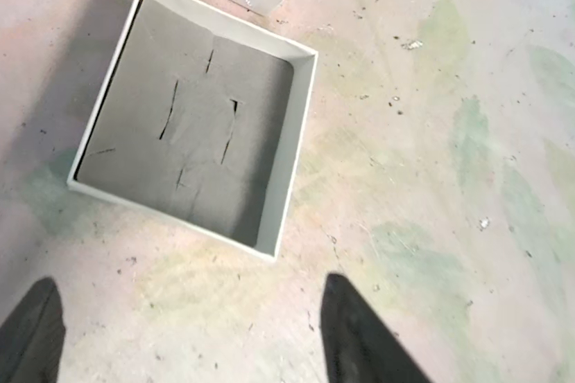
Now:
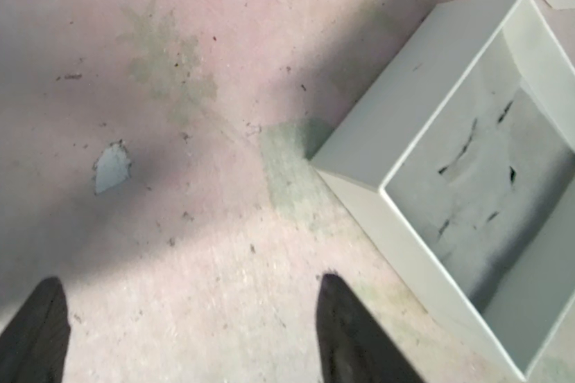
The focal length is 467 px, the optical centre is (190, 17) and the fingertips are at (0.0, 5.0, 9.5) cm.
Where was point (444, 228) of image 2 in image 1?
[180, 177]
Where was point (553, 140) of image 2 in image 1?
[263, 60]
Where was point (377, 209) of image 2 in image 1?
[101, 196]
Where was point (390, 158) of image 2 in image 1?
[81, 151]
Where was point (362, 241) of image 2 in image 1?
[148, 222]
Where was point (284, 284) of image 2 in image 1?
[89, 293]
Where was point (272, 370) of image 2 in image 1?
[108, 368]
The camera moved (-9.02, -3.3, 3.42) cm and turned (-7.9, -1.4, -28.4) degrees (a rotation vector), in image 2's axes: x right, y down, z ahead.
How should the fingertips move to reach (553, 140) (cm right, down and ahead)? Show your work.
Match in image 1: (263, 60)
Lens distortion: small
Corrected for the turn = (263, 60) rotated by (7.9, 1.4, 28.4) degrees = (260, 30)
Shift in x = 260 − 553 = -293 px
Pixels from centre = 260 − 190 = 70 px
Depth = (focal length × move right − pixels from centre × move ahead) ÷ shift = (467 × (-9.02) − 70 × 3.42) ÷ (-293) = (-4212.34 − 239.4) ÷ (-293) = -4451.74 ÷ (-293) = 15.2 cm
Right of the camera ≈ 11.9 cm
Down from the camera ≈ 3.7 cm
From the fingertips = (right, down, depth) − fingertips = (11.9, 3.7, 15.2) − (0.0, 5.0, 9.5) = (11.9, -1.3, 5.7) cm
Between the fingers? no
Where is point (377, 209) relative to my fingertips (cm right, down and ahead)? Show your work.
Match in image 1: (101, 196)
Lens distortion: small
Corrected for the turn = (101, 196) rotated by (7.9, 1.4, 28.4) degrees = (59, 70)
Shift in x = 59 − 377 = -318 px
Pixels from centre = 59 − 190 = -131 px
Depth = (focal length × move right − pixels from centre × move ahead) ÷ shift = (467 × (-9.02) − (-131) × 3.42) ÷ (-318) = (-4212.34 − (-448.02)) ÷ (-318) = -3764.32 ÷ (-318) = 11.8 cm
Right of the camera ≈ 4.7 cm
Down from the camera ≈ 4.5 cm
From the fingertips = (right, down, depth) − fingertips = (4.7, 4.5, 11.8) − (0.0, 5.0, 9.5) = (4.7, -0.5, 2.3) cm
Between the fingers? no
